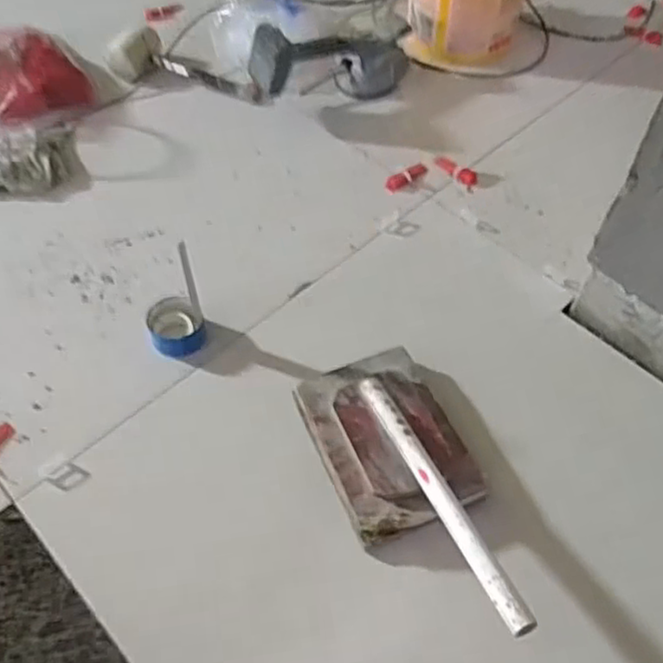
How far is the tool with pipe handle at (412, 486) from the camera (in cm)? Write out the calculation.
Edge pixels: (381, 352), (514, 636)
True size ≈ 35.0 cm
Apparent size = √((514 - 381)² + (636 - 352)²) = 314 px
Focal length ≈ 680 px
Depth = focal length · true size / apparent size = 680 · 35.0 / 314 = 75.8 cm
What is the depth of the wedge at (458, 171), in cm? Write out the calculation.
Edge pixels: (438, 156), (476, 186)
True size ≈ 8.0 cm
Apparent size = √((476 - 438)² + (186 - 156)²) = 48 px
Depth = focal length · true size / apparent size = 680 · 8.0 / 48 = 113.3 cm
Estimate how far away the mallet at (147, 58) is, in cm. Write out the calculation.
Edge pixels: (106, 61), (260, 88)
True size ≈ 28.7 cm
Apparent size = √((260 - 106)² + (88 - 61)²) = 156 px
Depth = focal length · true size / apparent size = 680 · 28.7 / 156 = 125.1 cm
